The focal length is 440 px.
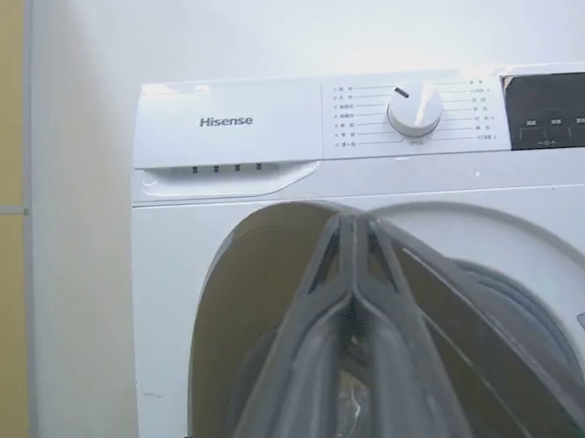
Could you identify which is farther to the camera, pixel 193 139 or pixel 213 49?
pixel 213 49

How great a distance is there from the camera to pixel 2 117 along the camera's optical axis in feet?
3.307

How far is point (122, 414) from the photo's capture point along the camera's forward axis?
1039 mm

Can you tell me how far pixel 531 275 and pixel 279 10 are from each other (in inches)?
31.26

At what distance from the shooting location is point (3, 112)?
39.67 inches

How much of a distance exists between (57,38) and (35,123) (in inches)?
7.93

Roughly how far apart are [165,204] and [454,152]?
317 millimetres

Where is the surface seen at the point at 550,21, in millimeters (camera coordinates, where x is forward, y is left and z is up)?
(846, -558, 433)

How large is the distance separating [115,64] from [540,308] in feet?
3.260

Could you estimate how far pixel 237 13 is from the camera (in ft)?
3.169

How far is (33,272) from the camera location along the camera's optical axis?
1.071m

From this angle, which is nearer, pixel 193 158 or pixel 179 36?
pixel 193 158

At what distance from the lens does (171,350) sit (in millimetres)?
464

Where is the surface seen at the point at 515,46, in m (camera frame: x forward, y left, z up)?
(0.861, -0.479, 0.377)

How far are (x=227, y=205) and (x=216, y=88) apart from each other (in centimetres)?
14.3

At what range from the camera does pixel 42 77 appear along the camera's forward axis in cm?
105.6

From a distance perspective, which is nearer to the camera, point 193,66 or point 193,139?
point 193,139

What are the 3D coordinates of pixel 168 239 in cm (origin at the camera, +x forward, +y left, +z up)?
(47.4, 12.8, -2.1)

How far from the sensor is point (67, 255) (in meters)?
1.057

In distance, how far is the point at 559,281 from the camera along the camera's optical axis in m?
0.414

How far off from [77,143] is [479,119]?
0.916 meters
